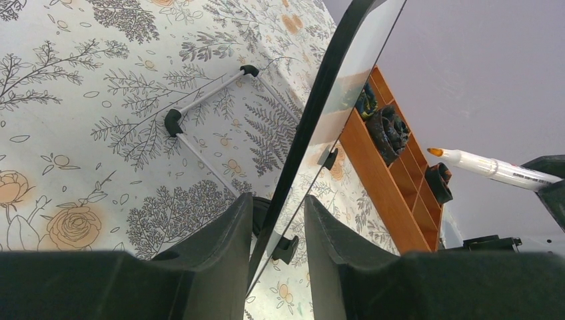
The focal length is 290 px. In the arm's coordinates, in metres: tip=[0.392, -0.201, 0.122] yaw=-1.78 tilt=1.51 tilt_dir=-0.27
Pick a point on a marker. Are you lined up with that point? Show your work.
Marker: pixel (509, 173)
Going straight down, the gripper lands at: (177, 248)
Error right in the image: about 0.065 m
Error up in the image: about 0.004 m
Image right, in the arm's axes = (cos(yaw), sin(yaw)) = (cos(-1.78), sin(-1.78)) = (-0.208, -0.978)
Image up, in the arm's axes = (-sin(yaw), cos(yaw)) = (0.978, -0.208)
Move = error right * image right + error up * image up = 0.065 * (-0.208, -0.978) + 0.004 * (0.978, -0.208) = (-0.010, -0.064) m
New position = tip + move = (0.392, -0.201) + (-0.010, -0.064) = (0.382, -0.265) m
Distance to move = sqrt((-0.010)^2 + (-0.064)^2) = 0.065 m
Lined up (within 0.02 m)? 0.065 >= 0.02, so no
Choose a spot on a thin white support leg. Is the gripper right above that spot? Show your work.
Thin white support leg: pixel (181, 136)
Going straight down, the gripper lands at: (177, 248)
Error right in the image: about -0.022 m
Error up in the image: about 0.090 m
Image right, in the arm's axes = (cos(yaw), sin(yaw)) = (cos(-1.78), sin(-1.78)) = (-0.208, -0.978)
Image up, in the arm's axes = (-sin(yaw), cos(yaw)) = (0.978, -0.208)
Move = error right * image right + error up * image up = -0.022 * (-0.208, -0.978) + 0.090 * (0.978, -0.208) = (0.093, 0.003) m
New position = tip + move = (0.392, -0.201) + (0.093, 0.003) = (0.485, -0.198) m
Distance to move = sqrt(0.093^2 + 0.003^2) = 0.093 m
Lined up (within 0.02 m)? 0.093 >= 0.02, so no
